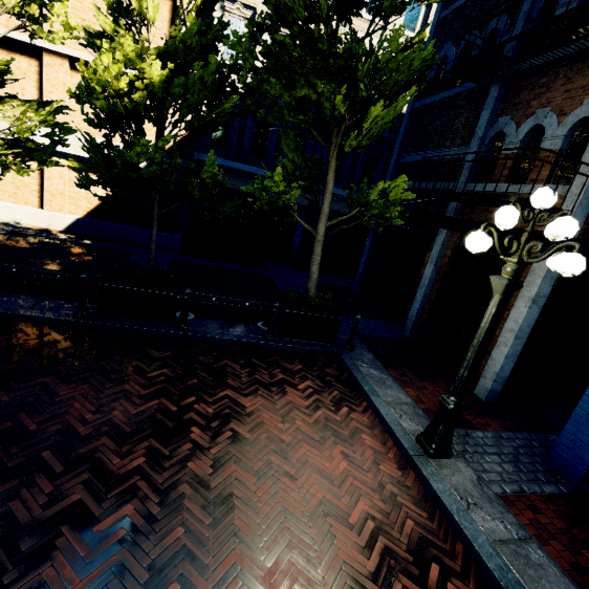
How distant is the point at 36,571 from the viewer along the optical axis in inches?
97.4

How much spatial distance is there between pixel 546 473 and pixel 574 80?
6.89 m

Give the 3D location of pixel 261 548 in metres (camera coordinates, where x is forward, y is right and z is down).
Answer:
(3.04, -0.31, 2.39)

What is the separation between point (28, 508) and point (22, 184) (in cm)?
1293

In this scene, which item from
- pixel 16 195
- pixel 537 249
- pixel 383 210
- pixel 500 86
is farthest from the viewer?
pixel 16 195

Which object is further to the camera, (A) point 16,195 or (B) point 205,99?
(A) point 16,195

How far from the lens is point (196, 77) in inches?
219

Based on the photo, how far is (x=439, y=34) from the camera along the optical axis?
1090cm

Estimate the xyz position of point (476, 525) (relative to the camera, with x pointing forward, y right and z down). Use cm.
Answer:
(368, 205, 261)

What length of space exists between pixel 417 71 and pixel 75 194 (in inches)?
469

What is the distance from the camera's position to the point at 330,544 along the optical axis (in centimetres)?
323

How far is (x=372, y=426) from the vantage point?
5.30m

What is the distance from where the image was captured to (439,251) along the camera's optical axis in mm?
8926

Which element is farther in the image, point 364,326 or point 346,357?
point 364,326

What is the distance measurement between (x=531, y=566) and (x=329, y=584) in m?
2.20

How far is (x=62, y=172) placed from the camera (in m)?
11.9

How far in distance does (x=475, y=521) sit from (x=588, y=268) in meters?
5.61

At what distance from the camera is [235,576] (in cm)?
276

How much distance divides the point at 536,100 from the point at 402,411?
6874mm

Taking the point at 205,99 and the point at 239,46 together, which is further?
the point at 205,99

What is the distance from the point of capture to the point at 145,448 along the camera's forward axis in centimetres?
385

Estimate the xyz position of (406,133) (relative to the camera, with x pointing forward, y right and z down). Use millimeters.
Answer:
(11771, 3816, -5464)

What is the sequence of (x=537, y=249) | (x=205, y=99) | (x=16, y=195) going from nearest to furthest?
(x=537, y=249), (x=205, y=99), (x=16, y=195)
